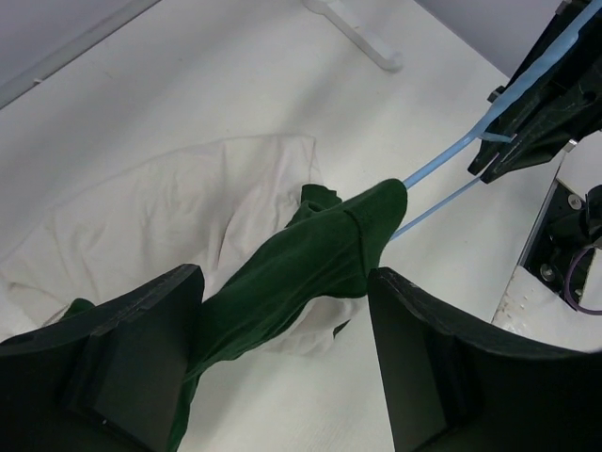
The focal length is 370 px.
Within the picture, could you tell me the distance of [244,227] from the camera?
489 mm

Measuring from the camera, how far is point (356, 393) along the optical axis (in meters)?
0.47

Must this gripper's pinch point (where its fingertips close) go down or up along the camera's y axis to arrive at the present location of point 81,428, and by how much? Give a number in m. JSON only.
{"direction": "down", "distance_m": 0.021}

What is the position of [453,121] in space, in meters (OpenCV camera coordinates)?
(0.274, -0.194, 0.641)

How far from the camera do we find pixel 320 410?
0.45m

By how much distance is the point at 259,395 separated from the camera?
1.432ft

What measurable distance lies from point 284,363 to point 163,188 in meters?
0.27

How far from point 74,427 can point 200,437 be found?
0.40 meters

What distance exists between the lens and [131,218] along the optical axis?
454mm

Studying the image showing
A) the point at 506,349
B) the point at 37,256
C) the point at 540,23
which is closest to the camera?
the point at 506,349

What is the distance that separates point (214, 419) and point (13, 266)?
28.4cm

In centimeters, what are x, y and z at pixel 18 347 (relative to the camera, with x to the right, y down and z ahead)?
(-5.0, 2.0, 6.4)

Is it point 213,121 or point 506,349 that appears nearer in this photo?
point 506,349

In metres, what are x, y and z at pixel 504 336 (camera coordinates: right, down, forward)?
(0.046, 0.023, 0.080)

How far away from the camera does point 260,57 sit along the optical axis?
57.4cm

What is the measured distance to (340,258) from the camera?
0.469ft

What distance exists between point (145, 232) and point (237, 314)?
362 millimetres

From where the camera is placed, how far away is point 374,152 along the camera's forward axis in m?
0.58

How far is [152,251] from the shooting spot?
1.479ft

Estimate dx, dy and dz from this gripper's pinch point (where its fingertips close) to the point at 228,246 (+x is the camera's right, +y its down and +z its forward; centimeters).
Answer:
(-8.4, 0.2, 32.5)

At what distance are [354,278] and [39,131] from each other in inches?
19.03

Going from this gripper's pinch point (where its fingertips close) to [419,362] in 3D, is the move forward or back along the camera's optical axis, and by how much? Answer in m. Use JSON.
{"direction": "back", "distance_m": 0.057}

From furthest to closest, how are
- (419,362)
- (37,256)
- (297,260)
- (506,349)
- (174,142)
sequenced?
(174,142)
(37,256)
(297,260)
(419,362)
(506,349)

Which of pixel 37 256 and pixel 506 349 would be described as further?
pixel 37 256

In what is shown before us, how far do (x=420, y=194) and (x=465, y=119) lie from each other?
19.0cm

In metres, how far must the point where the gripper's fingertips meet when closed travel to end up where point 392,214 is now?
0.05

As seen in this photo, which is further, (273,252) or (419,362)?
(273,252)
